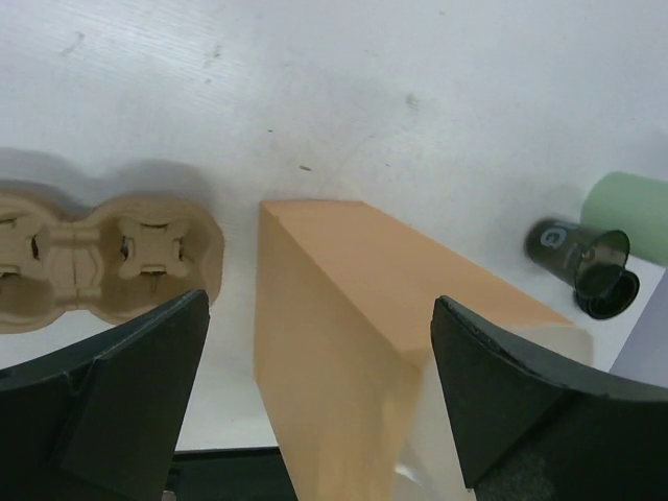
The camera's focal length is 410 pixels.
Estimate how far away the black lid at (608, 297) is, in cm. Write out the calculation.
Actual size ≈ 9.2 cm
Edge pixels: (582, 309), (639, 284)
Size in pixels = √((639 − 582)² + (309 − 284)²) = 62 px
Distance from the camera = focal length × actual size / size in pixels = 410 × 9.2 / 62 = 60.8 cm
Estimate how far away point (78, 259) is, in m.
0.298
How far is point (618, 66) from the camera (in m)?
0.503
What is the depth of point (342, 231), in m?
0.331
